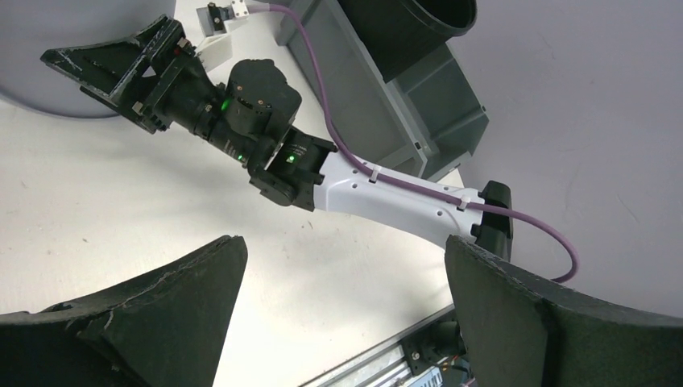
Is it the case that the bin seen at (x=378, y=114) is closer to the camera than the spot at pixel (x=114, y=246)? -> No
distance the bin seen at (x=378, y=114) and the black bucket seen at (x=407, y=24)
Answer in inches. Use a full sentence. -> The distance of the bin seen at (x=378, y=114) from the black bucket seen at (x=407, y=24) is about 6 in.
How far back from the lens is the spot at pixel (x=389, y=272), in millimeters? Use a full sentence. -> In this image, the depth of the spot at pixel (x=389, y=272) is roughly 678 mm.
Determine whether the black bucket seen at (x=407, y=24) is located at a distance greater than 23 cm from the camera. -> Yes
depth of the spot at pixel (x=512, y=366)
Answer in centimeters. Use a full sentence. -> Looking through the camera, the spot at pixel (x=512, y=366) is about 9 cm away.
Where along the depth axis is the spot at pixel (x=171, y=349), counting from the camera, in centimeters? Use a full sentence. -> The range from the camera to the spot at pixel (x=171, y=349) is 9 cm.
